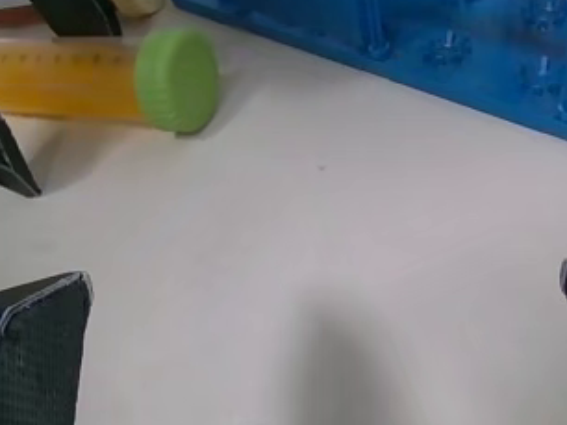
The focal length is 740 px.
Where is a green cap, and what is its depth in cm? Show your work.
Pixel: (178, 78)
Edges: (177, 28), (177, 132)
Apparent size = 132 − 28 = 104 px
True size ≈ 3.2 cm
Distance = focal length × true size / apparent size = 740 × 3.2 / 104 = 22.8 cm
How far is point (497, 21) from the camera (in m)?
0.23
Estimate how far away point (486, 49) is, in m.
0.23
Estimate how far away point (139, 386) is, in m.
0.18
